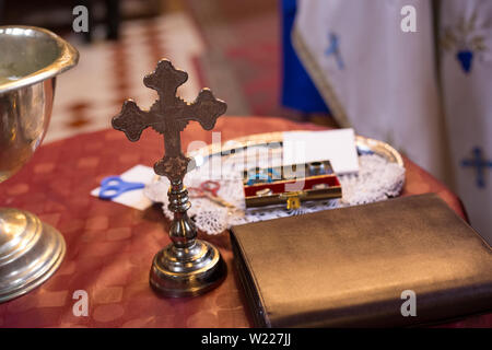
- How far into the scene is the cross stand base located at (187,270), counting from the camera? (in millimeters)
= 961
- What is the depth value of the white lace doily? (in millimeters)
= 1131
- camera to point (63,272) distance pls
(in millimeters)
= 1009
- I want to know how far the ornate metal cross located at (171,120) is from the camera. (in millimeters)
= 919
